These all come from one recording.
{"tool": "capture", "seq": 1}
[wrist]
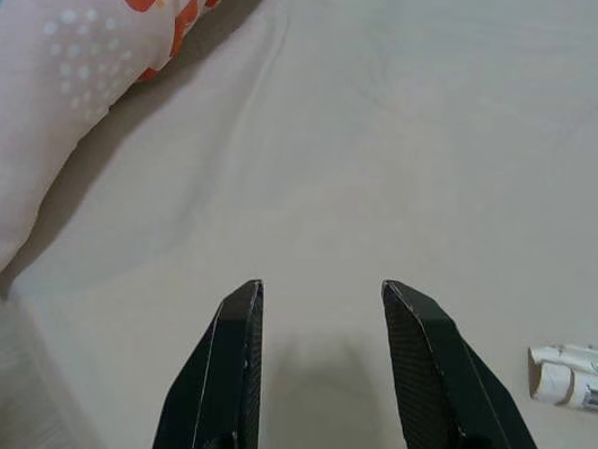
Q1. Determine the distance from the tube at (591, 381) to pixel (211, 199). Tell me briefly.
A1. Approximately 23.9 centimeters.

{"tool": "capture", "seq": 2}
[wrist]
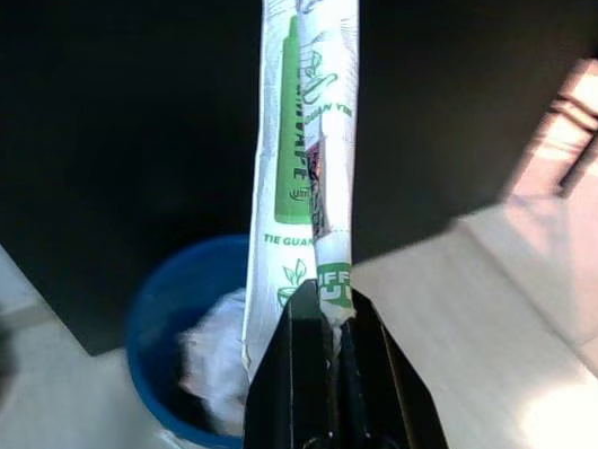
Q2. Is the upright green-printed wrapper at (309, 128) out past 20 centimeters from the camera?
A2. no

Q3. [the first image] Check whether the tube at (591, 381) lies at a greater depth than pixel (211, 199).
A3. no

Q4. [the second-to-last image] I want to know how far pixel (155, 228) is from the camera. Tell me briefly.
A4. I'd say 29.6 centimeters.

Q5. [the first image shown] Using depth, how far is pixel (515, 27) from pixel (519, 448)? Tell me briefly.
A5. It's about 44.5 centimeters.

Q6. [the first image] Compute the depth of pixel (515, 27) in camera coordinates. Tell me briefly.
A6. I'd estimate 42.3 centimeters.

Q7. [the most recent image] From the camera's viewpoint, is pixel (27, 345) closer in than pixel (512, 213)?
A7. yes

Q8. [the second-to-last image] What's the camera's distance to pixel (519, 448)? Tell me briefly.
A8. It's 6.6 centimeters away.

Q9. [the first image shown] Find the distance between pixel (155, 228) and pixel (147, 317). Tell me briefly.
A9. Just about 6.2 centimeters.

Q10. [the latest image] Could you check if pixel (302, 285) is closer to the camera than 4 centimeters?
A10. no

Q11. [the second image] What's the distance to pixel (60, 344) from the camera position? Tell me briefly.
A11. The depth is 81.4 centimeters.

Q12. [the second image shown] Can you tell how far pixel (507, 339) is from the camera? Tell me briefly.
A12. 86.6 centimeters.

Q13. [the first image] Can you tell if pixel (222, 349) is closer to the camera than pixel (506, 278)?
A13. yes

